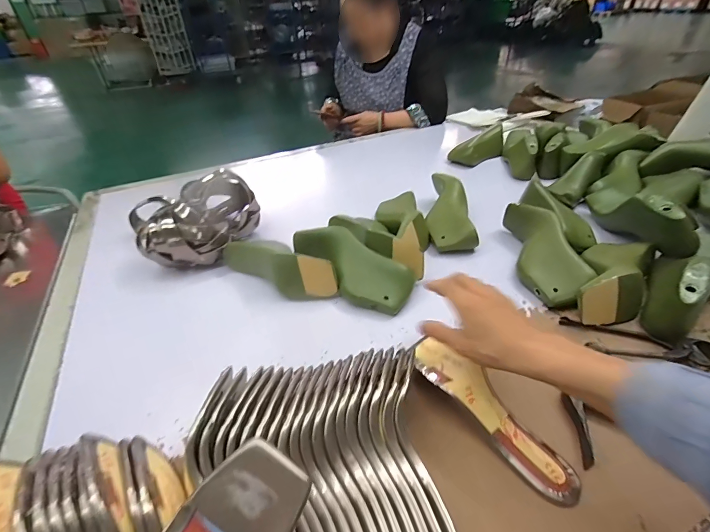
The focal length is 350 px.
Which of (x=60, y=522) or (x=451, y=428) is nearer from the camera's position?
(x=60, y=522)

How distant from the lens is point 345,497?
30.4cm

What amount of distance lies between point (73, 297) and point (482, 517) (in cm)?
69.2

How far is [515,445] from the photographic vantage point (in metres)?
0.36

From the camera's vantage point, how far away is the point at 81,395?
438 millimetres

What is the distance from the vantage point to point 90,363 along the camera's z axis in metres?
0.48

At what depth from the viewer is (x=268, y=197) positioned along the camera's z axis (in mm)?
1180

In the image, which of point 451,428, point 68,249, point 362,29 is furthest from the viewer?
point 362,29

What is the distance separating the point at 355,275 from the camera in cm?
55.2

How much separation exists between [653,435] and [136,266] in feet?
2.47

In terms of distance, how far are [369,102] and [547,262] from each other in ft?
3.38

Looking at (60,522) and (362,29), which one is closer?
(60,522)

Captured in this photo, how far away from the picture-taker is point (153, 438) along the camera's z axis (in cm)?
39.4

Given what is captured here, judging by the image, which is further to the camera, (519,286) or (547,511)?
(519,286)

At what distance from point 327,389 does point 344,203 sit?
1014mm

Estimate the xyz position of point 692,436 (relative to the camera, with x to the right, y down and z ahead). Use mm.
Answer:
(230, 116, 237)

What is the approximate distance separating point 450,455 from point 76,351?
20.43 inches

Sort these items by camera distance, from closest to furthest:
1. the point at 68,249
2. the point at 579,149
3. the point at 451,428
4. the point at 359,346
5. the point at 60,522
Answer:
the point at 60,522, the point at 451,428, the point at 359,346, the point at 68,249, the point at 579,149

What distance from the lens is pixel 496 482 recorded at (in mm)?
343

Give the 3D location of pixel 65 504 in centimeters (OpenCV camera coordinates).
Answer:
(-23.5, 19.3, 28.1)

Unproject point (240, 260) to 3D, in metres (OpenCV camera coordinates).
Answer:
(-0.202, -0.010, 0.616)

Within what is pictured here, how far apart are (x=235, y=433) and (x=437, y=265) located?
1.450 feet

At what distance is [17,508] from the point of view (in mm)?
282
